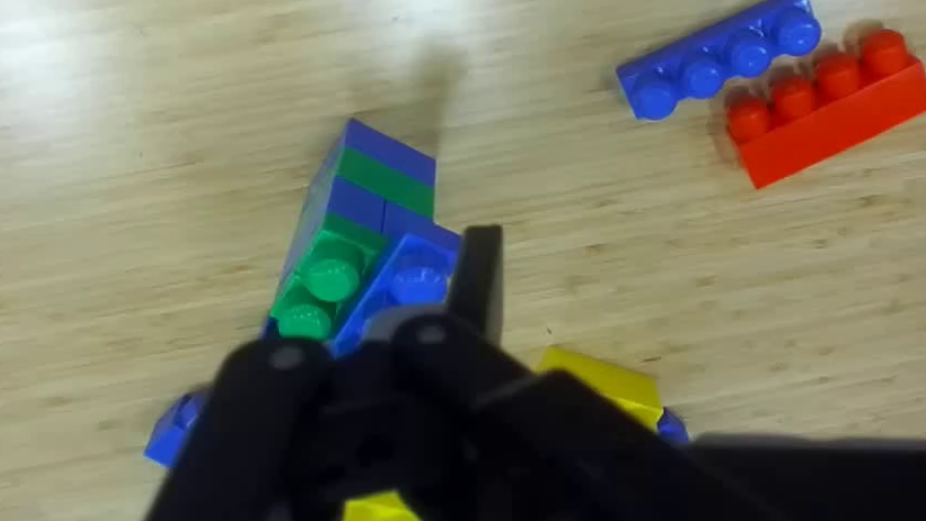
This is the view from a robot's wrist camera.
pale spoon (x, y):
Not visible
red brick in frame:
True
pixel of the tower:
(390, 180)
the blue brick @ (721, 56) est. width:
3.8cm
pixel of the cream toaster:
Not in view
